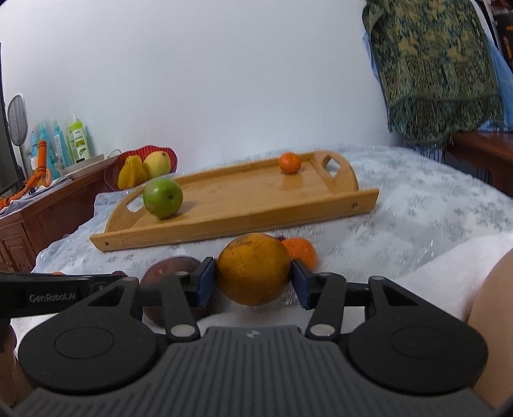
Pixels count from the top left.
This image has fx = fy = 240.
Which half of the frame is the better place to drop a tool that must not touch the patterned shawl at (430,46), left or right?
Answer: Left
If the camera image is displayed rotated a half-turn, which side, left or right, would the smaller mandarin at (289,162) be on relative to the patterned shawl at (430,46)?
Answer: Right
